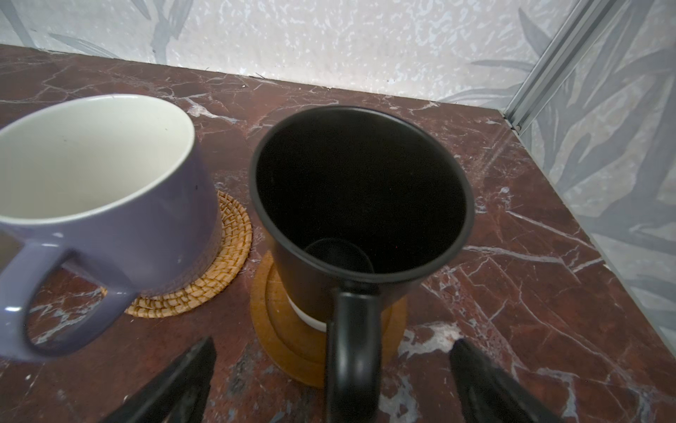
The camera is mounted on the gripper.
1. For this image, determine the depth of the rattan coaster @ (227, 263). No need to be exact.
18 cm
2. For this image, determine the depth of the spot at (603, 70). No need to be exact.
31 cm
3. For this image, determine the depth of the spot at (207, 274). No need to be exact.
17 cm
